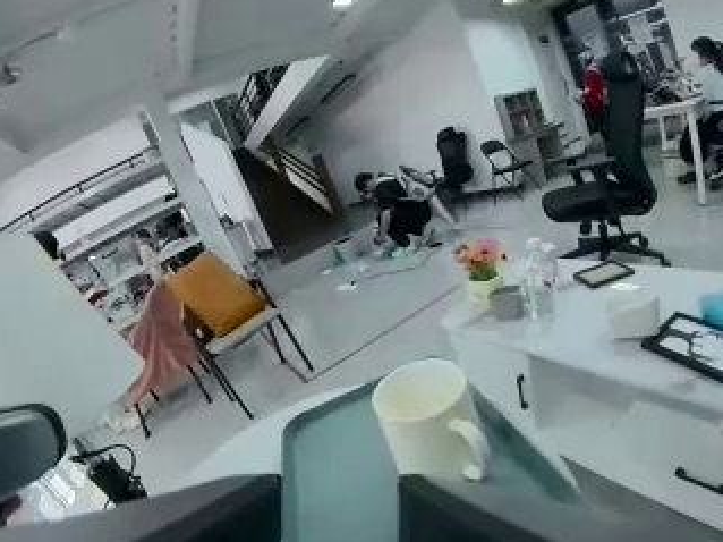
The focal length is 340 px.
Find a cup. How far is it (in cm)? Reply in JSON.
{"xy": [427, 418], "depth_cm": 24.5}
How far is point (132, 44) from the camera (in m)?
2.34
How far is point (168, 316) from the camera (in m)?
2.04
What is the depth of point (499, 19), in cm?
361.7
